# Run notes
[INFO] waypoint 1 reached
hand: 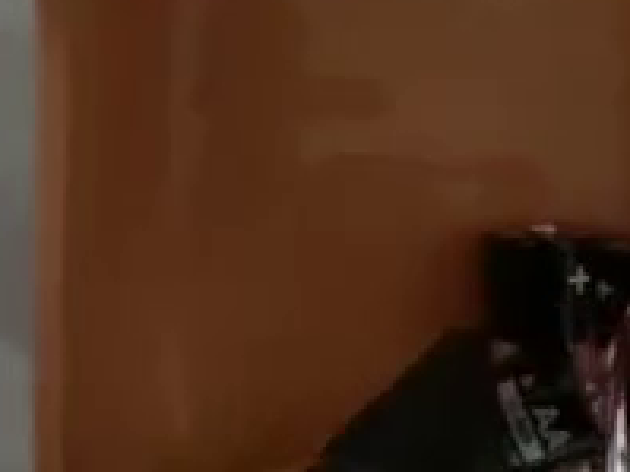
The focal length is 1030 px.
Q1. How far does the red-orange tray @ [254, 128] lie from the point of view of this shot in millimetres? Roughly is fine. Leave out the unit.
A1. 121

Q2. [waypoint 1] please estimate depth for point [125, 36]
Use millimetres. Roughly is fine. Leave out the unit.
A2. 111

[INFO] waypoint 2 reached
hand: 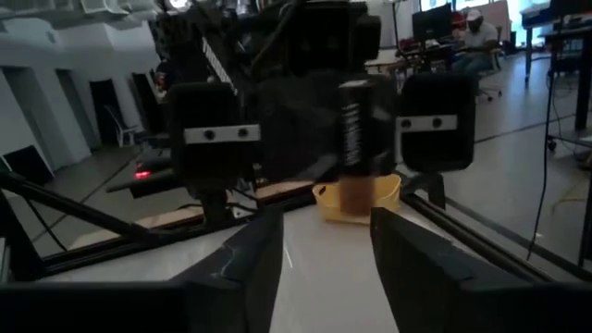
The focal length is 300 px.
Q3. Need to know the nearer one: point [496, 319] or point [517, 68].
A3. point [496, 319]

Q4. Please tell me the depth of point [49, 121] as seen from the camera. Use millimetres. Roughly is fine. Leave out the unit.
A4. 5030

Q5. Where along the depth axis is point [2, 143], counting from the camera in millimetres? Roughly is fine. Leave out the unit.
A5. 4382

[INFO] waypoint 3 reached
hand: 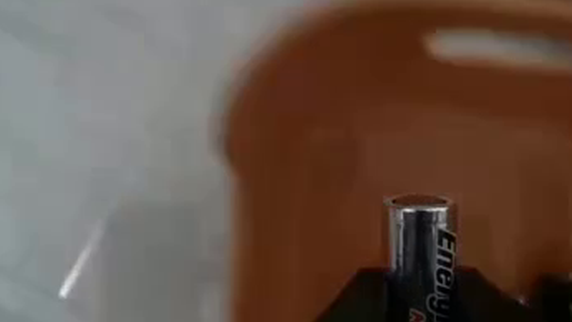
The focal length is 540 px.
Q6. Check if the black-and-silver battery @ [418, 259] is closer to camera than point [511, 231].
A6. yep

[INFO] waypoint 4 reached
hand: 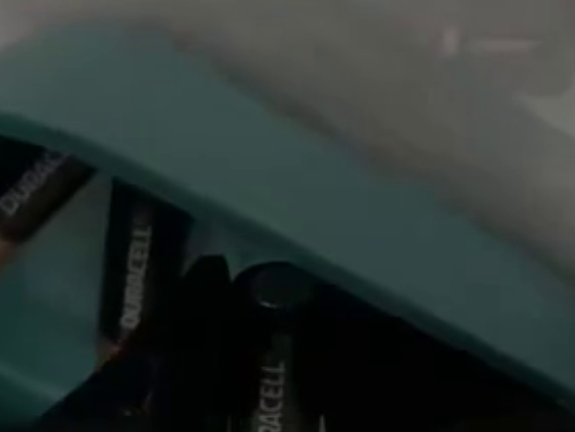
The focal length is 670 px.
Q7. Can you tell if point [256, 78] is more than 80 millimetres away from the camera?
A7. yep

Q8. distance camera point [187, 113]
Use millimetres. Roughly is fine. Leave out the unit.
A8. 84

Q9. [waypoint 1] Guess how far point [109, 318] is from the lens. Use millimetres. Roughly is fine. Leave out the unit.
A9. 116

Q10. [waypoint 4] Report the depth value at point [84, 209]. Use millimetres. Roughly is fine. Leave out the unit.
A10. 121

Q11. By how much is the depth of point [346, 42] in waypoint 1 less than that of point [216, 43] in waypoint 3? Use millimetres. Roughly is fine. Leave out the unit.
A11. 23

